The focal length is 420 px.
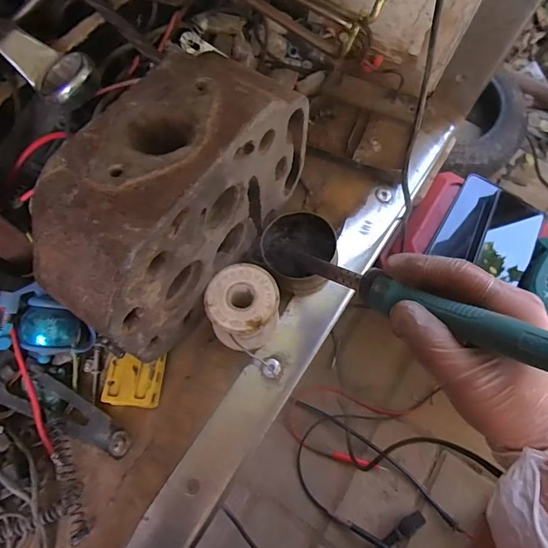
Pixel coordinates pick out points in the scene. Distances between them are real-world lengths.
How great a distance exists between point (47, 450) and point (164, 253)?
19.6cm

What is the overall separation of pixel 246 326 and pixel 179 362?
0.252ft

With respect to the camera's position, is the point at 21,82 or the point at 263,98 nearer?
the point at 263,98

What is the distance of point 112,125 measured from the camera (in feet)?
0.758

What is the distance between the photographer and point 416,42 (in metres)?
0.404

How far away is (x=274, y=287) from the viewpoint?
0.315 meters

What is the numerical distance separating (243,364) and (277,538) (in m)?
0.375

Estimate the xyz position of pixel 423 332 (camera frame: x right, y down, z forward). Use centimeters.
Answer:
(8.1, 3.1, 22.5)

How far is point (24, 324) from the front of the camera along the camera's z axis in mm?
285

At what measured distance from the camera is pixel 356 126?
40.7cm

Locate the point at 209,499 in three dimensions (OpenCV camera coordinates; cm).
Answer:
(-4.8, 16.7, 31.8)

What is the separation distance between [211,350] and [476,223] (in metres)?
0.384

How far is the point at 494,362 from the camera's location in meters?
0.218

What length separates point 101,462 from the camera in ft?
1.034

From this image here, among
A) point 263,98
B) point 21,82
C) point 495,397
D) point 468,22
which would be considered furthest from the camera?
point 468,22

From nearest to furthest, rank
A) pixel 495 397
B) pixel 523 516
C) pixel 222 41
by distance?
1. pixel 523 516
2. pixel 495 397
3. pixel 222 41

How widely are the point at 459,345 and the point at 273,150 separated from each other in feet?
0.557

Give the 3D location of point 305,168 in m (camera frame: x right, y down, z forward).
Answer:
(0.031, -0.104, 0.406)

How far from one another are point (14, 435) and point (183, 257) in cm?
19.3

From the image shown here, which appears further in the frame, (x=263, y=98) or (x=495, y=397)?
(x=263, y=98)

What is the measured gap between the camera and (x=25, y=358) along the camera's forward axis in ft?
1.014

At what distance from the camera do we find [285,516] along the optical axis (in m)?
0.590
